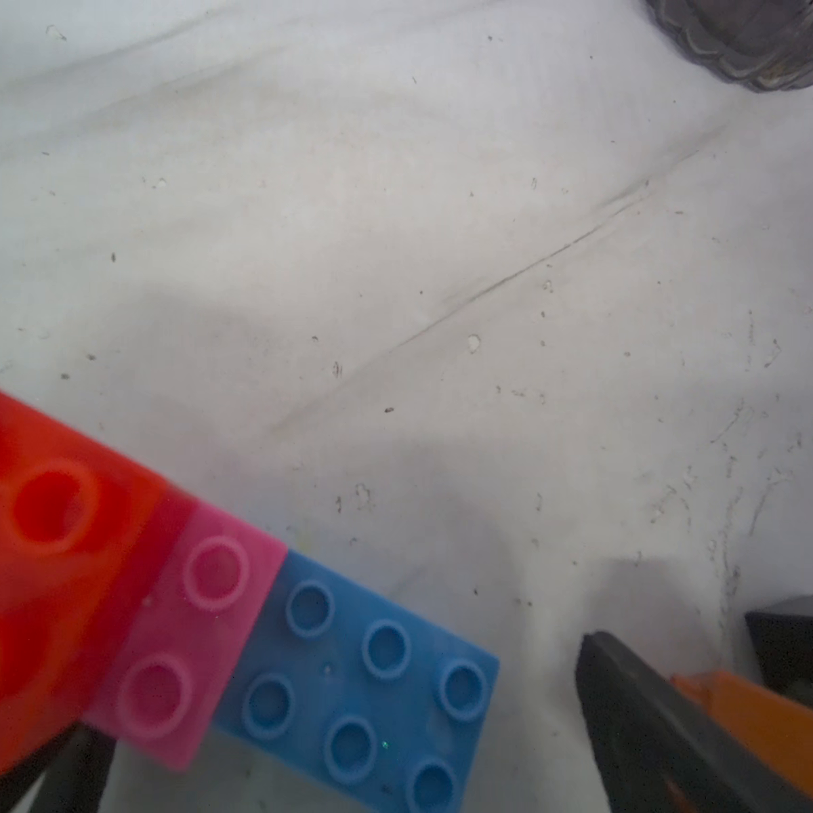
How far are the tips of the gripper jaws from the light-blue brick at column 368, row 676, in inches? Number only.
0.5

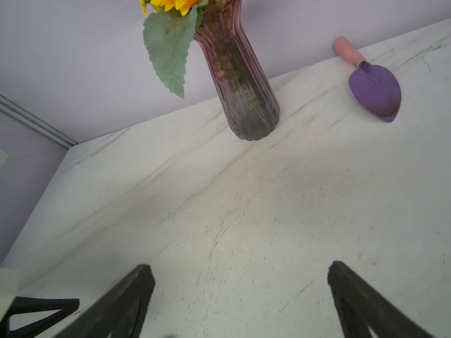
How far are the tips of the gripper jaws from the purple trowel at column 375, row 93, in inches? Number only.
13.2

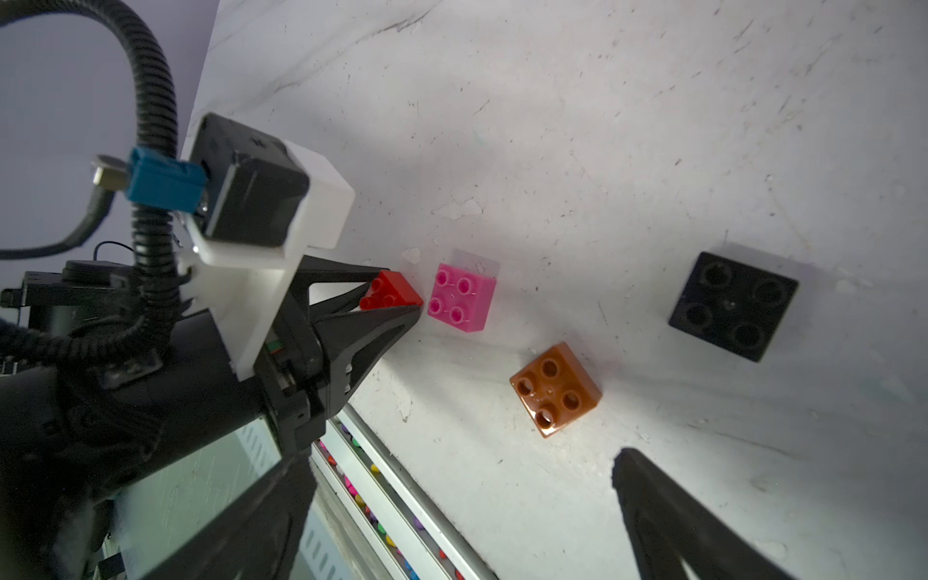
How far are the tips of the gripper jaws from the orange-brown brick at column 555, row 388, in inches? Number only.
3.1

